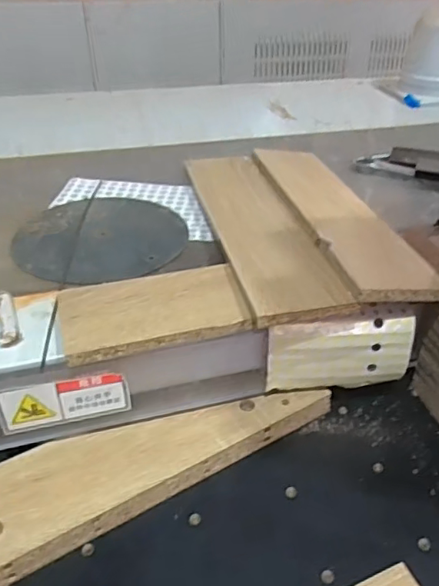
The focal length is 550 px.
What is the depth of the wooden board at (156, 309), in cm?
47.7
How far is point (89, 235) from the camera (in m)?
0.594
